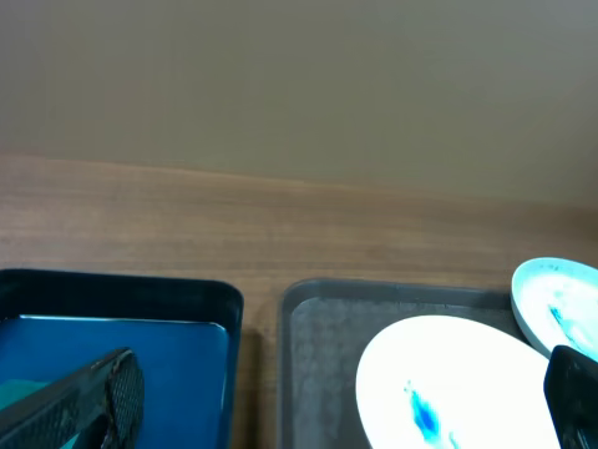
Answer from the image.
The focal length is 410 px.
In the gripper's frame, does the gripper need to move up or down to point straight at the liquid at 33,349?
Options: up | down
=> down
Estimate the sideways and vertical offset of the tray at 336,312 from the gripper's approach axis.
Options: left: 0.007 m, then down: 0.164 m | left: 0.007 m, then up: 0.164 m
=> left: 0.007 m, then down: 0.164 m
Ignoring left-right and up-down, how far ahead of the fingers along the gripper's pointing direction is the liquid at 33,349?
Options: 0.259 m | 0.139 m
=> 0.139 m
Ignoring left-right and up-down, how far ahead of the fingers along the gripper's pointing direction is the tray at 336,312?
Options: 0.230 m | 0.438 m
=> 0.230 m
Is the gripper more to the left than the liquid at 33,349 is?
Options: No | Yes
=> No
